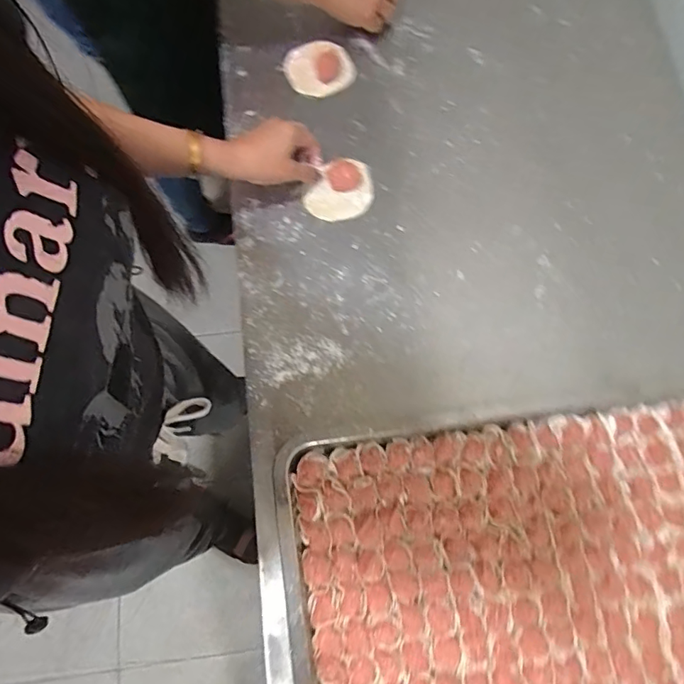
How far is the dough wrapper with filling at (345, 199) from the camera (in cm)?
58.7
